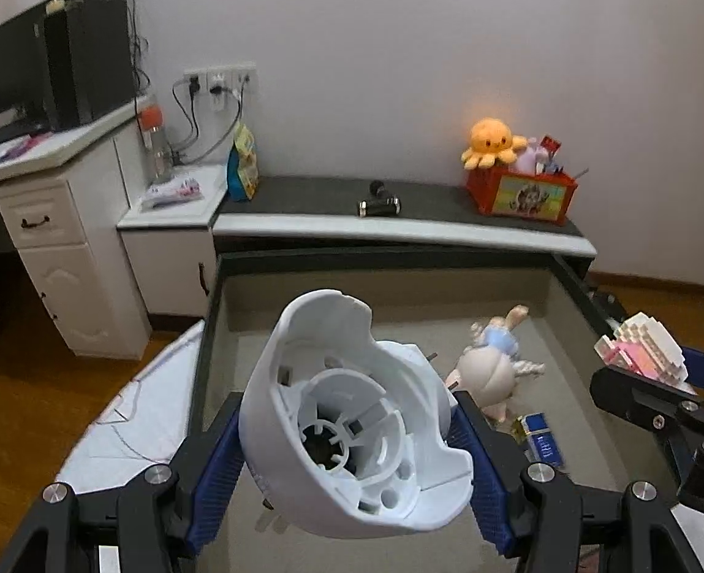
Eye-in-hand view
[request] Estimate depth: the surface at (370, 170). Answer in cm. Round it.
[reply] Roughly 127 cm.
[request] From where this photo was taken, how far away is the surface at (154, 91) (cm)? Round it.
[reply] Roughly 103 cm.
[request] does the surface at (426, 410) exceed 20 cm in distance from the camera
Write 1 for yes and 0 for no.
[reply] 0
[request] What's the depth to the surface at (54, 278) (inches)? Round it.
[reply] Roughly 33 in.
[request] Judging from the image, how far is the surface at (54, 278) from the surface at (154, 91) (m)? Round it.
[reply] Roughly 0.69 m.
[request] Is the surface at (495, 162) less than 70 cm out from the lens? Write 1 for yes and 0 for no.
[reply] 0
